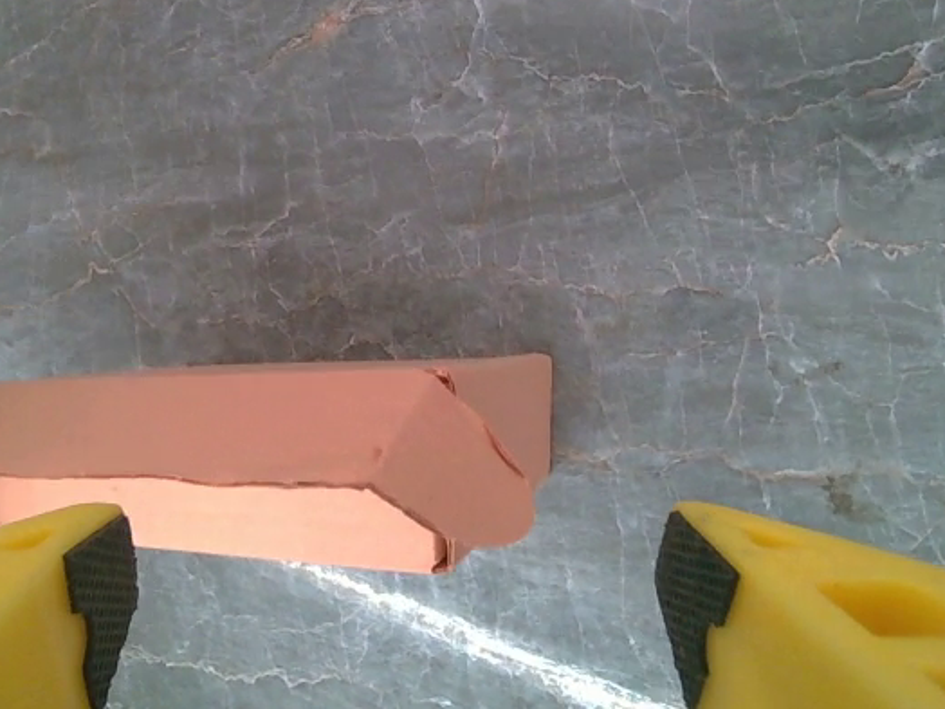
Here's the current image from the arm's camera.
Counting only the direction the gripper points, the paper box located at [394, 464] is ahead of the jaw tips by 1.4 in.
